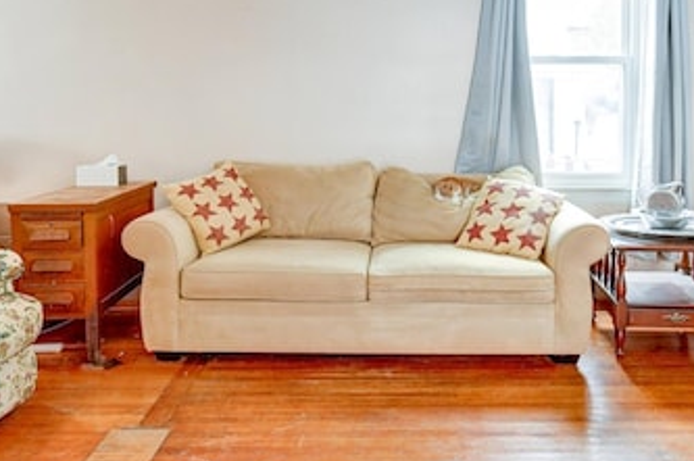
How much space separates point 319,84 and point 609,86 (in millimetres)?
1726

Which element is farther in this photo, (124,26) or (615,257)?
(124,26)

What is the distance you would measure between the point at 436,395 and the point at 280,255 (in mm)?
1017

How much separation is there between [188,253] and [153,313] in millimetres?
321

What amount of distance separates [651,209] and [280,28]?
2302mm

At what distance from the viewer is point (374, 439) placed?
2746mm

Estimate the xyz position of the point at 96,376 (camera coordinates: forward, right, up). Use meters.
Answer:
(3.48, -1.10, -0.65)

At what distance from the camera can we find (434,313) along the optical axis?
11.4ft

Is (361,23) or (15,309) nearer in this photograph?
(15,309)

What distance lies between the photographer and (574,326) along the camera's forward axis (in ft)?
11.2

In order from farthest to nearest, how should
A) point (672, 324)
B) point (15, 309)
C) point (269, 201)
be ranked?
point (269, 201)
point (672, 324)
point (15, 309)

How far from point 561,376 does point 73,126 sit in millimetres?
3083

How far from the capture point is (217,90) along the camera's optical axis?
179 inches

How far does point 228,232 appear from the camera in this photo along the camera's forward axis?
386 cm

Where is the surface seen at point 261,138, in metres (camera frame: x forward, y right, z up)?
(4.56, -0.50, 0.54)

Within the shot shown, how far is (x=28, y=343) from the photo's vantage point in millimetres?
2976

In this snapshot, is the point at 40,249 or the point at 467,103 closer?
the point at 40,249

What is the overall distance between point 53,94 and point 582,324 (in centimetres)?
323

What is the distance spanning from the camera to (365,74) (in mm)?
4509

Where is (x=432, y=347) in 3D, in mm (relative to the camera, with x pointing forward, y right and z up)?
(3503, 393, -532)

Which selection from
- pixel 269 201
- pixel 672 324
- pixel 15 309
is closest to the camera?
pixel 15 309

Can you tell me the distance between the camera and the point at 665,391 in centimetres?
315

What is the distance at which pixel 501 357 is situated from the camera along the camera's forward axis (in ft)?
11.9
